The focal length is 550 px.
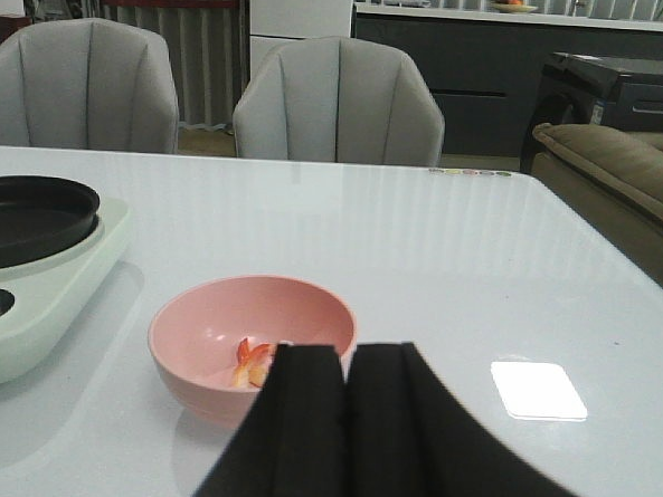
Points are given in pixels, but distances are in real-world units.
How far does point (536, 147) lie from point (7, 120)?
156.2cm

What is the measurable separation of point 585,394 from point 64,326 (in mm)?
379

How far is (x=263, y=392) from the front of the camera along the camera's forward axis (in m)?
0.10

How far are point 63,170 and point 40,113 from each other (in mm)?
628

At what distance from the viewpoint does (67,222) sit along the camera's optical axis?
1.663ft

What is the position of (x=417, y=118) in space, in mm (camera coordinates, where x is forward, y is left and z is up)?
(1258, -198, 298)

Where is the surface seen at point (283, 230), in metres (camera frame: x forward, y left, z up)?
(0.653, 0.057, 0.021)

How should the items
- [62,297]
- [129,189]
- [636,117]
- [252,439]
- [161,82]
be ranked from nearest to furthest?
[252,439], [62,297], [129,189], [161,82], [636,117]

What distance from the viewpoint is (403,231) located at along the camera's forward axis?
0.67m

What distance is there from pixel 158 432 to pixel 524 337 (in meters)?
0.30

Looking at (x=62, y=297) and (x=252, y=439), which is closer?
(x=252, y=439)

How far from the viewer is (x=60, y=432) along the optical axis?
13.85 inches

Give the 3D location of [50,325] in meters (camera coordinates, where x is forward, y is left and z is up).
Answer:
(0.370, 0.186, -0.051)

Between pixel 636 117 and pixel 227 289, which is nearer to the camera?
pixel 227 289

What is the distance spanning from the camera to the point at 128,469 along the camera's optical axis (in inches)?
12.96

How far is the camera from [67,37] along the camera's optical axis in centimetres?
129.8

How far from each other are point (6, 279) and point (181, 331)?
0.440 ft

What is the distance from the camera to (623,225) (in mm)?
1264

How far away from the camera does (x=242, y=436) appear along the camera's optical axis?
0.09 m

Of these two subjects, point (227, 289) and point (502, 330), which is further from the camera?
point (502, 330)

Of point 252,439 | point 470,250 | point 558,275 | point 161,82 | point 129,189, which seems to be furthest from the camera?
point 161,82

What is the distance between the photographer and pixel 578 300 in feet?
1.77

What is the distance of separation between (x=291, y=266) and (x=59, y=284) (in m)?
0.23
